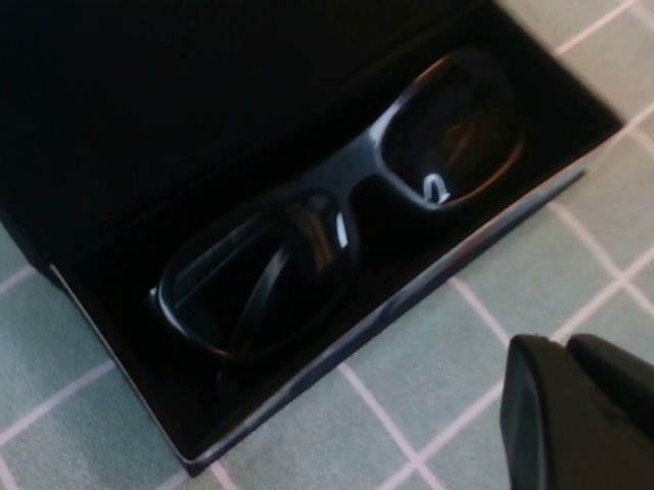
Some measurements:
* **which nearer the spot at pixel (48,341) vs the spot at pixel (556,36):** The spot at pixel (48,341).
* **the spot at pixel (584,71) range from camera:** 236 millimeters.
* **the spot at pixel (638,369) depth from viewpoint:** 98 millimeters.
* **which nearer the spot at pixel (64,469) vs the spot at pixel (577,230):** The spot at pixel (64,469).
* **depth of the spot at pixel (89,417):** 186 millimeters.
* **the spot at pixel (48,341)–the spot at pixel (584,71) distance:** 212 millimeters.
